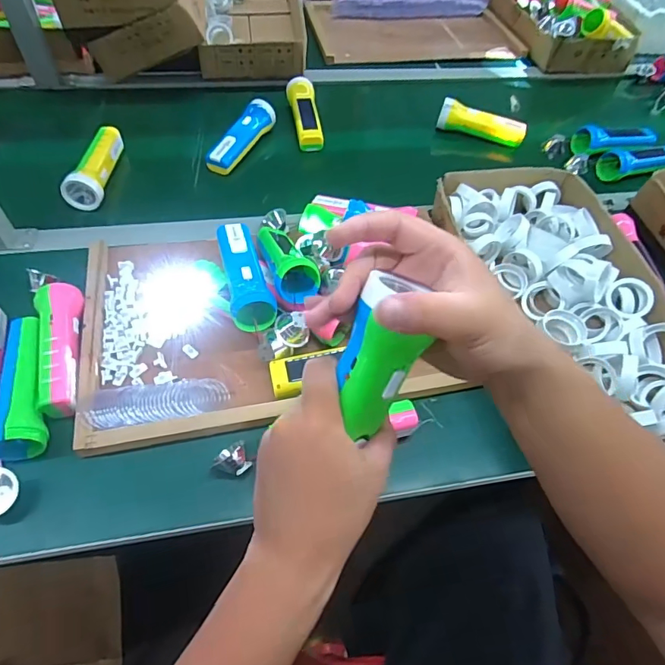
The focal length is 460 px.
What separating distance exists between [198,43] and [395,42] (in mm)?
466

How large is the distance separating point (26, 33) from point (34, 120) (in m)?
0.164

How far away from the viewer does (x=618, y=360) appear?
531mm

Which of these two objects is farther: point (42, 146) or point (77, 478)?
point (42, 146)

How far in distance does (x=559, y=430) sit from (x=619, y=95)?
1165mm

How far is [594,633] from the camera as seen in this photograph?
53.0 centimetres

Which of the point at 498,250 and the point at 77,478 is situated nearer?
the point at 77,478

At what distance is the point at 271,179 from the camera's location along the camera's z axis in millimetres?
863

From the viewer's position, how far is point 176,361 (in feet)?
1.776

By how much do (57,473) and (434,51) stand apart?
1104 mm

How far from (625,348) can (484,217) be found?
245mm

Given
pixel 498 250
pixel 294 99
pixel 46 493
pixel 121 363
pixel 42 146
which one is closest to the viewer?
pixel 46 493

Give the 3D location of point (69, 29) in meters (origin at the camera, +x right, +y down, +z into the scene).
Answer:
(-0.459, -0.529, 0.810)

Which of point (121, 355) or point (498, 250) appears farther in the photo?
point (498, 250)

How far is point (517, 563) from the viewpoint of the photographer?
508 millimetres

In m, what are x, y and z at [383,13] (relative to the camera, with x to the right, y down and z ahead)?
(0.124, -0.776, 1.127)

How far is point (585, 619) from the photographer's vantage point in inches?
21.07

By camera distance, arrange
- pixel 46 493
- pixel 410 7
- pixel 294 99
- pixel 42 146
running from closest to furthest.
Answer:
1. pixel 46 493
2. pixel 294 99
3. pixel 42 146
4. pixel 410 7

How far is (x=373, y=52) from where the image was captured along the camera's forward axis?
1.020 m

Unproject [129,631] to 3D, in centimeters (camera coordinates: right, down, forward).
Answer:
(-32.5, 47.8, 74.2)

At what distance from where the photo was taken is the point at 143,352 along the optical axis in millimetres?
549

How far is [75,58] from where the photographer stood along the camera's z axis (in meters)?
0.897
